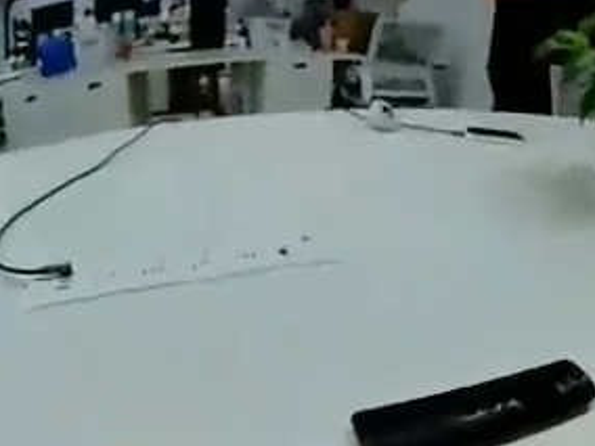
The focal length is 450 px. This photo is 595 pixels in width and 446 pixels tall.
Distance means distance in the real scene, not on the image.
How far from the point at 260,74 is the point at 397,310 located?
2.314 metres

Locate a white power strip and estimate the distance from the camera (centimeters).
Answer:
(183,269), 38.1 centimeters

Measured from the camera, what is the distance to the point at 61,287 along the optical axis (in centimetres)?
35.6

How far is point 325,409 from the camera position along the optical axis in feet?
0.785

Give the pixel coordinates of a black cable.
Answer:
[49, 195]

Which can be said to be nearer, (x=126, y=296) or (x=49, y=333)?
(x=49, y=333)

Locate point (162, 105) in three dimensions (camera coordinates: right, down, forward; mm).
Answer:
(-952, -798, 2891)

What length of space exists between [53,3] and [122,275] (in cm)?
438.5

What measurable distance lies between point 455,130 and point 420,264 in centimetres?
53.0

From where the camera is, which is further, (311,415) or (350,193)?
(350,193)

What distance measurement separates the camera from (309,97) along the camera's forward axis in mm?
2422

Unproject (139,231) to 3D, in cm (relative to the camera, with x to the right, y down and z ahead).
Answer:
(-16.9, 0.7, 45.0)

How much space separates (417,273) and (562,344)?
137mm

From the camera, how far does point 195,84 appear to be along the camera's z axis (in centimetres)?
287.0

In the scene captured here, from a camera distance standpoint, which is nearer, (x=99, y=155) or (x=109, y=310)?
(x=109, y=310)

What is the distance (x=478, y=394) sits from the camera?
8.81 inches

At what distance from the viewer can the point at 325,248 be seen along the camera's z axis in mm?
408

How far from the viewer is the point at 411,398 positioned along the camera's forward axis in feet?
0.794

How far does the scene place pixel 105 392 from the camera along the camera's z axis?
252 millimetres
